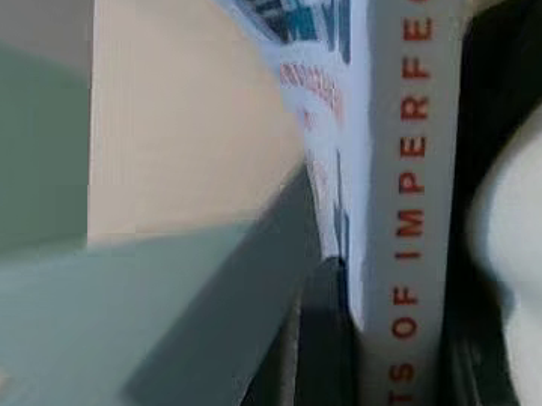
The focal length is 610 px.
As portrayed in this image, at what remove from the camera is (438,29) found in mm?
59

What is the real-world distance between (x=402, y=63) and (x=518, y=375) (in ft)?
0.12

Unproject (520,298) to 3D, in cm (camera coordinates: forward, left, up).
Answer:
(6.9, -2.9, -1.1)

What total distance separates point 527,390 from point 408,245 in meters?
0.02

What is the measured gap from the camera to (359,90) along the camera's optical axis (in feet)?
0.20

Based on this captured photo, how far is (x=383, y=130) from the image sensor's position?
6.3cm

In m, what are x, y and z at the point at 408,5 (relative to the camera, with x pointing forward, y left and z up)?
(0.059, -0.014, 0.019)

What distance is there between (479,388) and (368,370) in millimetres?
13

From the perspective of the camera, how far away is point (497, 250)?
0.07m

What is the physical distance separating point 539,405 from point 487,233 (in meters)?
0.02

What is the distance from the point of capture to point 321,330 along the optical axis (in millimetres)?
75

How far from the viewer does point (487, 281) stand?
0.07 m

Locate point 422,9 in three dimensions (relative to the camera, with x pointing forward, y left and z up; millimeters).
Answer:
(59, -15, 19)

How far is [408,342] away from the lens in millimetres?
70

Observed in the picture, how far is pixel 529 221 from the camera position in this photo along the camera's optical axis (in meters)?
0.07

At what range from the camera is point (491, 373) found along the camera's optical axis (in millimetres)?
65

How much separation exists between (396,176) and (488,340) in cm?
2.3
